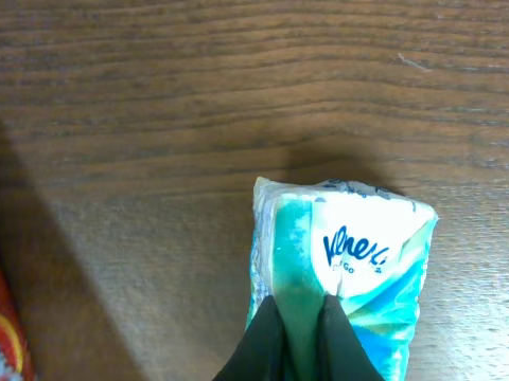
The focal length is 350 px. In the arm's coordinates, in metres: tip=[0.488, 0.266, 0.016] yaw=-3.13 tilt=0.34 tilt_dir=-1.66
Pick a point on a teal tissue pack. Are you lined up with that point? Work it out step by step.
Teal tissue pack: pixel (371, 264)
Where the gripper would land: (298, 315)
Gap right in the picture ≈ 0.019 m
Gap up in the picture ≈ 0.015 m
Picture right, in the arm's axes = (cos(yaw), sin(yaw)) = (cos(-3.13), sin(-3.13)) = (-1.000, -0.012)
Picture up, in the arm's axes = (-sin(yaw), cos(yaw)) = (0.012, -1.000)
Move = gap right · picture right + gap up · picture up = 0.019 · (-1.000, -0.012) + 0.015 · (0.012, -1.000) = (-0.019, -0.015) m
Goal = tip + move = (0.488, 0.266) + (-0.019, -0.015) = (0.469, 0.251) m
Distance to move = √((-0.019)² + (-0.015)²) = 0.024 m
Lined up (within 0.02 m)? 0.024 ≥ 0.02, so no
